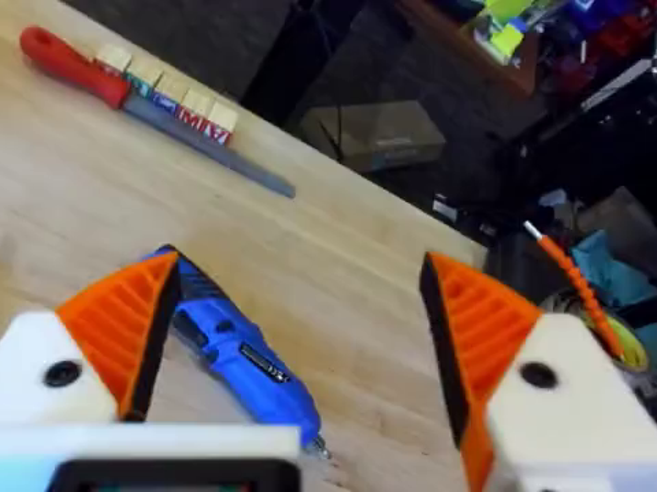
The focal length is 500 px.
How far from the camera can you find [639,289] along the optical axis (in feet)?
6.561

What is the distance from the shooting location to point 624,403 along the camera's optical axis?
0.126 meters

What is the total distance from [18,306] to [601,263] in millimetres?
2068

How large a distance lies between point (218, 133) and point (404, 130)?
1730 millimetres

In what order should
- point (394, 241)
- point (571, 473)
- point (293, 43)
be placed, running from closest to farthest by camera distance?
point (571, 473)
point (394, 241)
point (293, 43)

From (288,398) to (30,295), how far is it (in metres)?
0.218

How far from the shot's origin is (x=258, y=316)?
0.474 metres

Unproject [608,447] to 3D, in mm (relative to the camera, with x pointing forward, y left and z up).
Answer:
(115, -61, -44)

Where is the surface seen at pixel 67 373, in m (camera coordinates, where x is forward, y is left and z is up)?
(0.136, 0.073, -0.036)

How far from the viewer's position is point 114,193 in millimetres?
452

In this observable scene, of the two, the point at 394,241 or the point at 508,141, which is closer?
the point at 394,241

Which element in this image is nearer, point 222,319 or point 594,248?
point 222,319

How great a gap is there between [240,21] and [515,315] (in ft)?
7.272

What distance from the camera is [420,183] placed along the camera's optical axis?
2.228 metres

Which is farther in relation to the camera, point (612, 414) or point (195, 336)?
point (195, 336)

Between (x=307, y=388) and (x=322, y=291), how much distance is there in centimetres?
12.8

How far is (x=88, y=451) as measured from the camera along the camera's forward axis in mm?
103

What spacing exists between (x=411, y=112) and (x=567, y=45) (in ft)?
6.033

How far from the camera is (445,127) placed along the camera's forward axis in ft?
8.353

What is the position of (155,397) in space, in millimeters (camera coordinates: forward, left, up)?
(391, 138, -121)

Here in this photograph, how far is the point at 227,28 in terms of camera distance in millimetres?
2039

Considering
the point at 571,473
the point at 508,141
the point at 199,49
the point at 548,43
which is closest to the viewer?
the point at 571,473

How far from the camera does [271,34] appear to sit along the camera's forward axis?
216.0 cm
